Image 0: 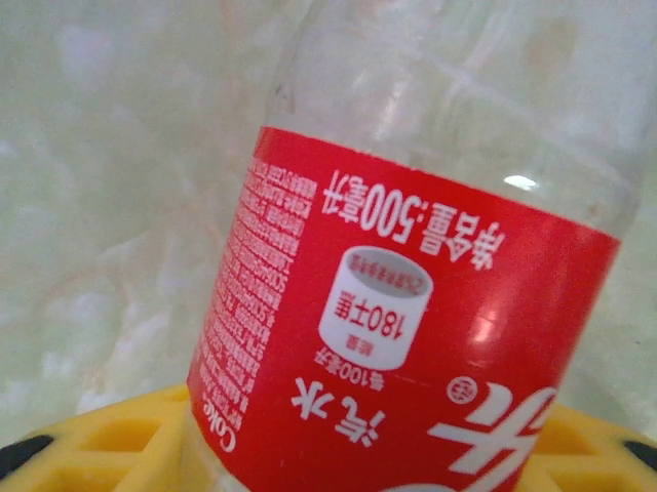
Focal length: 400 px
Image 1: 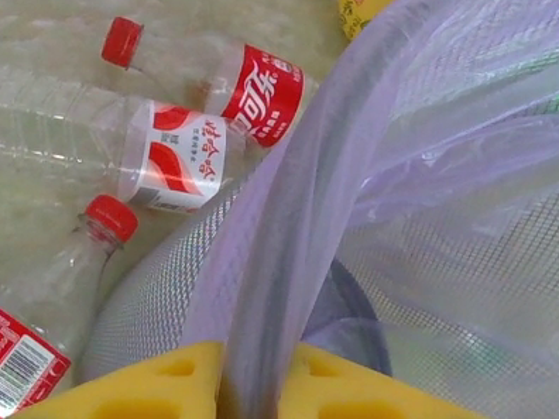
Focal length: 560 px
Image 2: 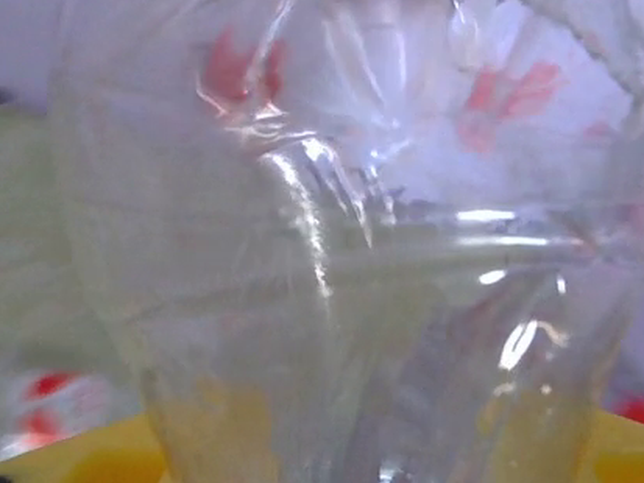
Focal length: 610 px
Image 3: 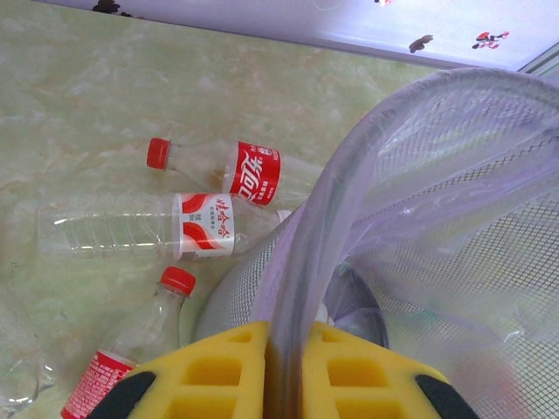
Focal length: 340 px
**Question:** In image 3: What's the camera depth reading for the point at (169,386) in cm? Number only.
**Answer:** 6.1

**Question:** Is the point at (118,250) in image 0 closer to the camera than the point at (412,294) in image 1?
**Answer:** yes

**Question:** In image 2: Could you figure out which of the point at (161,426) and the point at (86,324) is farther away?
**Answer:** point at (86,324)

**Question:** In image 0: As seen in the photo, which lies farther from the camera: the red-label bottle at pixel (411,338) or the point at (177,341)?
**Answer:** point at (177,341)

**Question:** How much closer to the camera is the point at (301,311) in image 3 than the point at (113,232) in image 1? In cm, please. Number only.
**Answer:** 24.2

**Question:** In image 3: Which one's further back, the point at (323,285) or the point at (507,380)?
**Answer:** point at (507,380)

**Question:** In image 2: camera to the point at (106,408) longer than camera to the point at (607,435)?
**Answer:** yes

